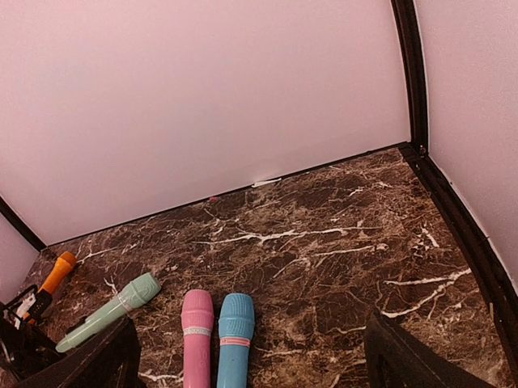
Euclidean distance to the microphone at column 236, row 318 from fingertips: 23.4 cm
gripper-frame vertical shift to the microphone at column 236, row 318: down by 17.8 cm
